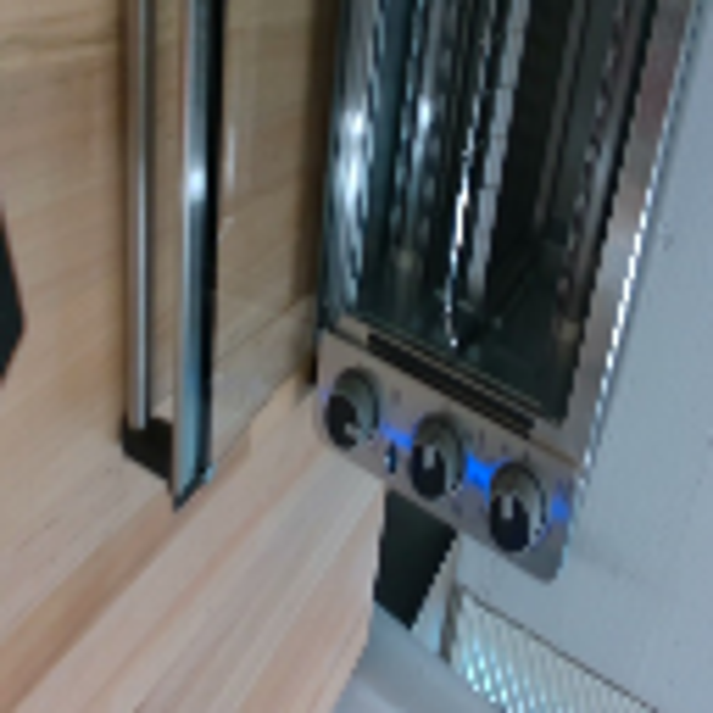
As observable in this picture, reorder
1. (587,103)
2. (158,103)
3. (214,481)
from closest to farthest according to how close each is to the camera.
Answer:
(158,103) → (214,481) → (587,103)

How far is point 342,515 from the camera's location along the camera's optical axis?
2.269 ft

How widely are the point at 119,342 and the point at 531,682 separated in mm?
1286

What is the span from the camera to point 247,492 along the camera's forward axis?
0.498m

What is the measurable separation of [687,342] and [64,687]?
43.96 inches

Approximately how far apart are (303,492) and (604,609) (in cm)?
97.1

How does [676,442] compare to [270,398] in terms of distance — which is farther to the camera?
[676,442]

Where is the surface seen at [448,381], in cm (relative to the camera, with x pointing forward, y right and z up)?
(47.3, 6.3, -1.4)

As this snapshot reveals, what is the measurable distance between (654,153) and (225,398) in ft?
0.906

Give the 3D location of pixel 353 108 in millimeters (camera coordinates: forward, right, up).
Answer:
(463, -3, 124)

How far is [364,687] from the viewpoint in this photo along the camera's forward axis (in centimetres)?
90.2

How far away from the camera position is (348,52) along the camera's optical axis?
451mm

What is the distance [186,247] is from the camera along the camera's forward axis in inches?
11.89

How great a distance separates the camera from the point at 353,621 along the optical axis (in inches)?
31.50

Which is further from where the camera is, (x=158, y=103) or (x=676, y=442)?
(x=676, y=442)

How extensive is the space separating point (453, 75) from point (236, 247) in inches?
8.78

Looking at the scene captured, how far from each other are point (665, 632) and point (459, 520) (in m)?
1.021

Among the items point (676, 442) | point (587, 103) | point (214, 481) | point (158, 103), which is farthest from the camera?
point (676, 442)

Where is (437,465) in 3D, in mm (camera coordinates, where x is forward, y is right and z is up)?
(464, 54, -56)

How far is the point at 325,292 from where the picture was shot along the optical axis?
0.493 meters

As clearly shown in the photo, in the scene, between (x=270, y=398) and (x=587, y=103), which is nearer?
(x=270, y=398)

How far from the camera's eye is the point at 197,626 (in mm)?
476

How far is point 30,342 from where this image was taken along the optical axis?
0.292 m
